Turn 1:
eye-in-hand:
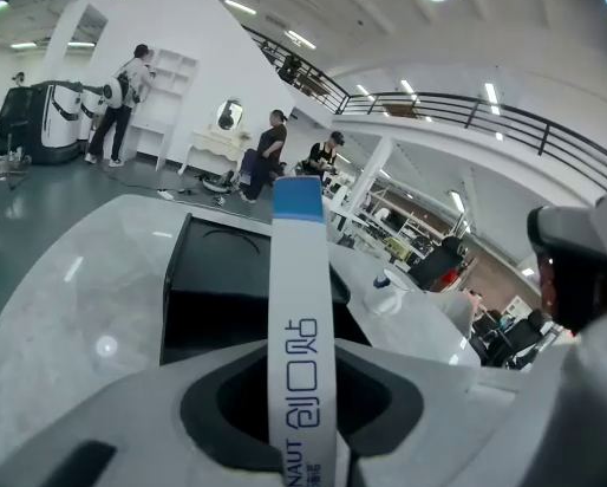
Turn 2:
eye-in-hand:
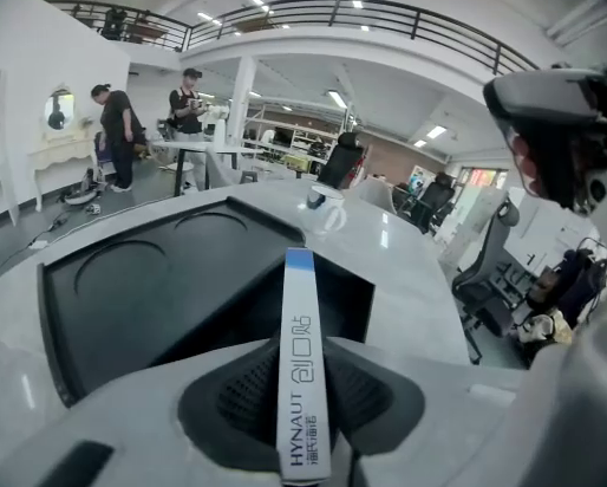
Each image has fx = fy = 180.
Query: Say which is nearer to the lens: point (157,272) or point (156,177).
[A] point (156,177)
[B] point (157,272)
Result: B
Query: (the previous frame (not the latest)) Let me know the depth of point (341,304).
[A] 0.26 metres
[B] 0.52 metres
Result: A
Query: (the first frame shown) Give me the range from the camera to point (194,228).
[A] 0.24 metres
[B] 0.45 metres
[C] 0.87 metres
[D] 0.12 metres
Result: A
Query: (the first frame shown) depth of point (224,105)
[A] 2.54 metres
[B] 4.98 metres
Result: A
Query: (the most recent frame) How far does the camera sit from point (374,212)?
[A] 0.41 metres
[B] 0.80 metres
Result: B
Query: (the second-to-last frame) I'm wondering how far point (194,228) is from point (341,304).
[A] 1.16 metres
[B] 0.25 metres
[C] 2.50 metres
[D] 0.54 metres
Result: B
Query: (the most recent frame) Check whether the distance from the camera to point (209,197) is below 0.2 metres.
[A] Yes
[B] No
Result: B
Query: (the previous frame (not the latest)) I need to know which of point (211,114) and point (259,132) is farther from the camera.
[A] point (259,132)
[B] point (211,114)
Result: A
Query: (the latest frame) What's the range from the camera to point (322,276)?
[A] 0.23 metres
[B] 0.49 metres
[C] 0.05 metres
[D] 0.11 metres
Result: A
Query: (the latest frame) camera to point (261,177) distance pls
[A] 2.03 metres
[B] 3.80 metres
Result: B
